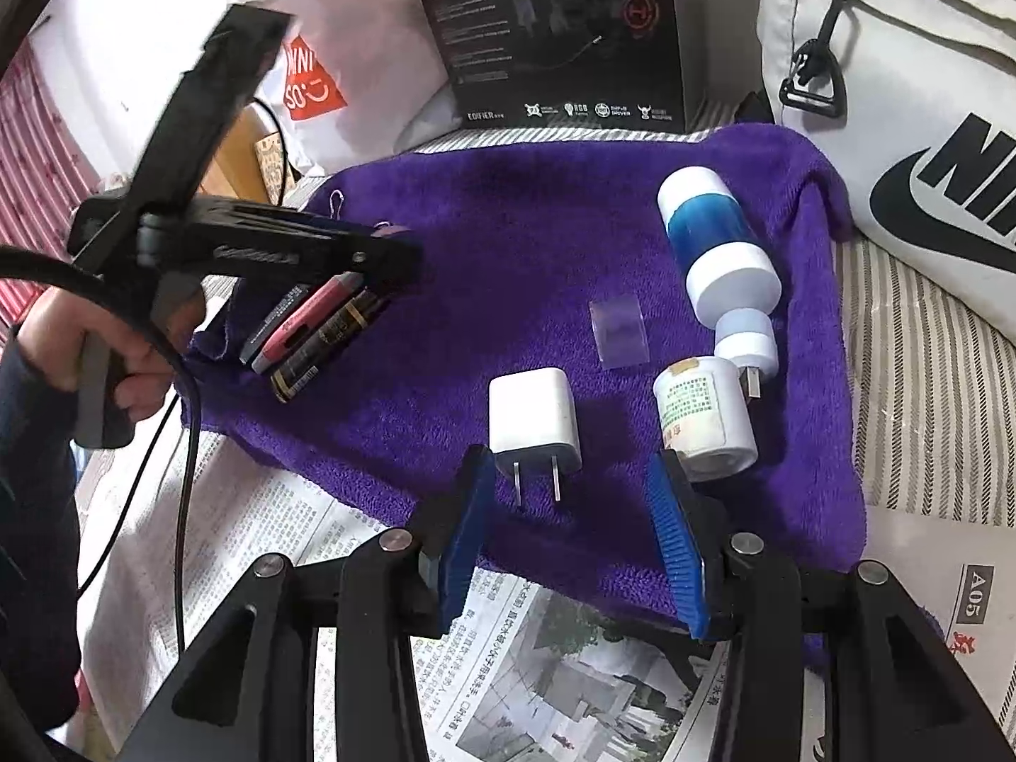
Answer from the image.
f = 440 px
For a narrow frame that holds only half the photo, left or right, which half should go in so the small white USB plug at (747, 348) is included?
Right.
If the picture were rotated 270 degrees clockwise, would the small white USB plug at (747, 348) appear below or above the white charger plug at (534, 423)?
Above.
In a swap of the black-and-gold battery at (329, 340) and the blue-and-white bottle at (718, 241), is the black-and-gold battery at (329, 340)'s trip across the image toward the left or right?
Right.
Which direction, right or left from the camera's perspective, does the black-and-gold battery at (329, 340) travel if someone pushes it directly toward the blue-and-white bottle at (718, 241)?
Right.
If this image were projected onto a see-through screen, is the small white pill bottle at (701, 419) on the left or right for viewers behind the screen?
Left.
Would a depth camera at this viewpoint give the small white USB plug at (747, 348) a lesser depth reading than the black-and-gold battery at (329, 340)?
Yes.
